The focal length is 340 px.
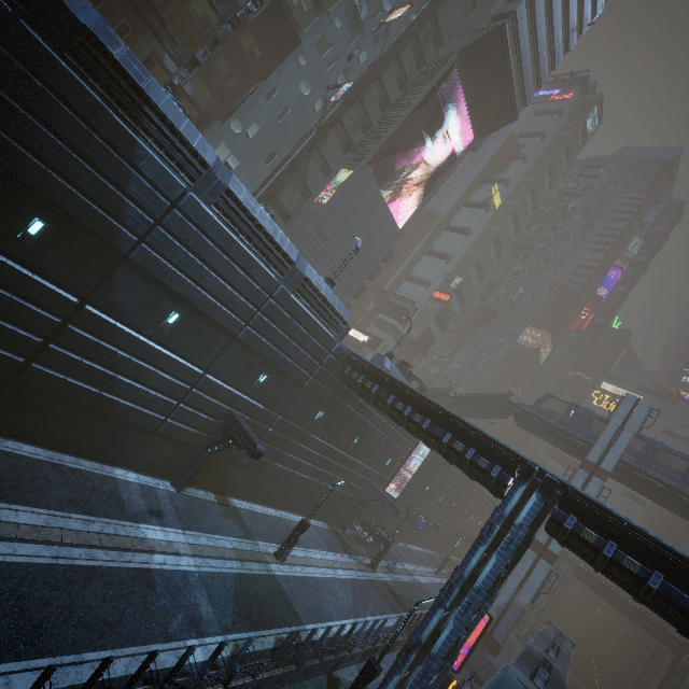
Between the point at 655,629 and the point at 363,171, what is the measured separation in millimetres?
64322

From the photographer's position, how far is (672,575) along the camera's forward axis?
1144 cm

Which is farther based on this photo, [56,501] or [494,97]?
[494,97]

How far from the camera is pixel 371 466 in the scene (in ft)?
103

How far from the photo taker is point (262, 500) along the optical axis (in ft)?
78.2

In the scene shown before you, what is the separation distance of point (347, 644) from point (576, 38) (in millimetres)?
60224

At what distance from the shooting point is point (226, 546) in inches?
672

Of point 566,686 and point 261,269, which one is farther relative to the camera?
point 566,686

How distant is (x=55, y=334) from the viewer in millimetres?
13016

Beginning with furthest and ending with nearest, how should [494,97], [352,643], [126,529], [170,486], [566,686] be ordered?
[566,686], [494,97], [170,486], [352,643], [126,529]

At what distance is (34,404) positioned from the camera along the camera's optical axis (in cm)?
1354

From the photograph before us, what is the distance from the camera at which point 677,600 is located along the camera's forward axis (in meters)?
11.1

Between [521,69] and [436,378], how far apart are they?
5007cm

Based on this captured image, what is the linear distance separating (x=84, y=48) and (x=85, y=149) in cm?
305

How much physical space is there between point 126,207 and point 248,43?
79.4ft

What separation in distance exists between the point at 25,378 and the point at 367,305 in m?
52.9

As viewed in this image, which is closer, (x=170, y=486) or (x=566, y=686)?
(x=170, y=486)

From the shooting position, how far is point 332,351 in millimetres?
22406

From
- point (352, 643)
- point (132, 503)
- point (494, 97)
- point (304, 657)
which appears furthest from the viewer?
point (494, 97)

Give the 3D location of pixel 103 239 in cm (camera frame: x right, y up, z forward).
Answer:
(-893, 389, 1278)

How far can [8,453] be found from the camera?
12727mm

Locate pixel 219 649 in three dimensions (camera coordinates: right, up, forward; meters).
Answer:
(-3.78, -9.21, 10.39)

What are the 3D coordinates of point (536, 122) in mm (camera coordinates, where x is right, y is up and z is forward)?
(36362, 42066, 65188)
